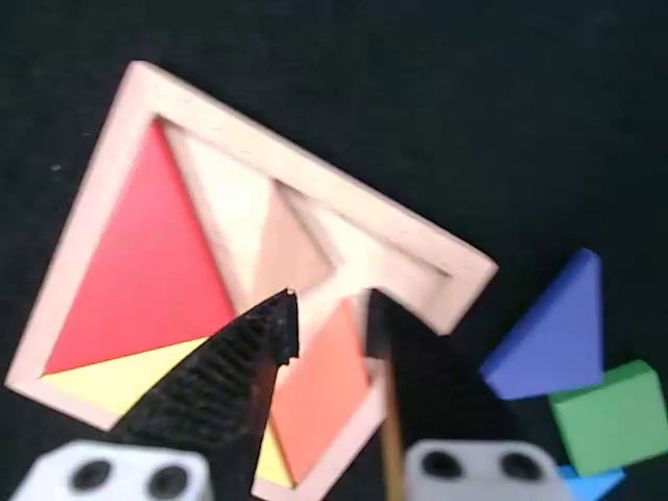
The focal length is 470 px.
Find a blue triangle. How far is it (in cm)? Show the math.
Position in the image: (550, 354)
Edges: (529, 310), (603, 371)
Apparent size = sqrt((603 - 529)^2 + (371 - 310)^2) = 96 px
True size: about 3.2 cm
Depth = focal length * true size / apparent size = 470 * 3.2 / 96 = 15.7 cm
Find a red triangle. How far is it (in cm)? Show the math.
Position in the image: (151, 292)
Edges: (98, 246), (231, 304)
Apparent size = sqrt((231 - 98)^2 + (304 - 246)^2) = 145 px
True size: about 4.4 cm
Depth = focal length * true size / apparent size = 470 * 4.4 / 145 = 14.3 cm
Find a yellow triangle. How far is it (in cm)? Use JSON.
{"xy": [115, 383], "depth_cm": 16.2}
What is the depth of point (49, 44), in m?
0.134
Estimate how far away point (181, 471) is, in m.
0.073
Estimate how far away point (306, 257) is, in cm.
15.3
